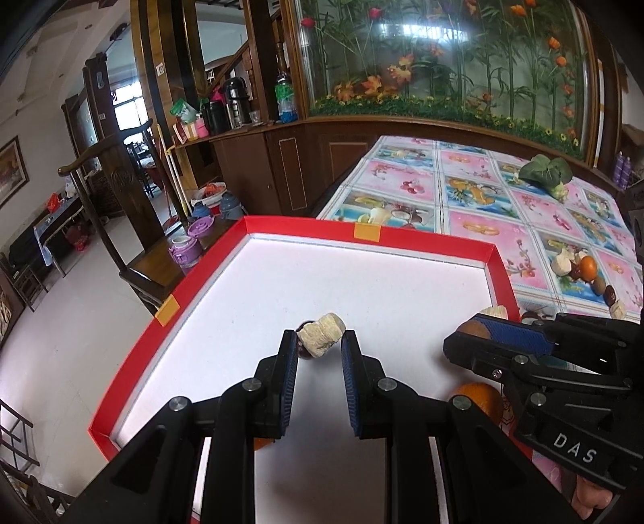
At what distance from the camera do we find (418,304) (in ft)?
0.594

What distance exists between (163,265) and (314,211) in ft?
2.251

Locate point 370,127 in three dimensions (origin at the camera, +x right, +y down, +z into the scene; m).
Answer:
(0.271, -0.773, 1.140)

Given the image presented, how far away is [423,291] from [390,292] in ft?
0.092

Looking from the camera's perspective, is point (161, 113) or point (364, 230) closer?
point (364, 230)

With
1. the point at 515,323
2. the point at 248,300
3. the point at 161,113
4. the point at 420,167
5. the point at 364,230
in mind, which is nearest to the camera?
the point at 515,323

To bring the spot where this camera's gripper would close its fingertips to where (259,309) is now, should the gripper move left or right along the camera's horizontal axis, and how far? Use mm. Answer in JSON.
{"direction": "left", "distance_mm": 49}

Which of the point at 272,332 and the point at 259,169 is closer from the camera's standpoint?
the point at 272,332

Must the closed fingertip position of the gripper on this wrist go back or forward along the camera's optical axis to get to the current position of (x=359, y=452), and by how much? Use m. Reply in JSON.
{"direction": "back", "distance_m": 0.022}

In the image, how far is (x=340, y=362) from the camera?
153 mm

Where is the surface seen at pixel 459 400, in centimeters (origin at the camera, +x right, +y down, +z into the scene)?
(4.7, 4.2, 6.5)

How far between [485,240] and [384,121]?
1.127 m

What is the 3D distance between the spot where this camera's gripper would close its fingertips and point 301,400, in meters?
0.044

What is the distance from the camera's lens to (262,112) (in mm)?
1284

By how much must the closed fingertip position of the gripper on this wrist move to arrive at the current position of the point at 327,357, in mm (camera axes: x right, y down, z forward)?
(5, 21, 26)

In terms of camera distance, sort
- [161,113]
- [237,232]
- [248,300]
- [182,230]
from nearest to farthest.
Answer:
1. [248,300]
2. [237,232]
3. [182,230]
4. [161,113]

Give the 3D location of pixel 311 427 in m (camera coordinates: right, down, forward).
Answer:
(-0.005, 0.089, 0.123)

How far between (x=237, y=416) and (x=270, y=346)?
10.7cm

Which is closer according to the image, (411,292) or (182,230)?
(411,292)

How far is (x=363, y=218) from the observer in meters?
0.293

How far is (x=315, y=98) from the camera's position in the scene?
3.937ft

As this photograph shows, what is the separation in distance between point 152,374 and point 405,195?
379mm

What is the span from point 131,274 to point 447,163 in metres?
1.054

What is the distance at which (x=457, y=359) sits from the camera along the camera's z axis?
0.113m

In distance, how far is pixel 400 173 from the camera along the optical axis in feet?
1.325

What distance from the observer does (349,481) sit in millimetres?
97

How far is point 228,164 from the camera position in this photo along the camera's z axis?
1449mm
